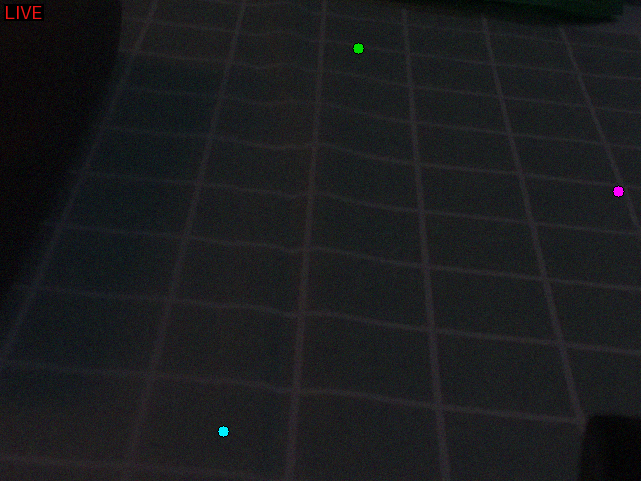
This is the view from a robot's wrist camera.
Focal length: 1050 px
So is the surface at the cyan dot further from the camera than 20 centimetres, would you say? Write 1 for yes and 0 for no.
1
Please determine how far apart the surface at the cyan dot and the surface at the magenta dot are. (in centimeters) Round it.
~20 centimetres
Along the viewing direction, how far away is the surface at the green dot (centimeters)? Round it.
~47 centimetres
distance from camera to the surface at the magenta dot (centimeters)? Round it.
~40 centimetres
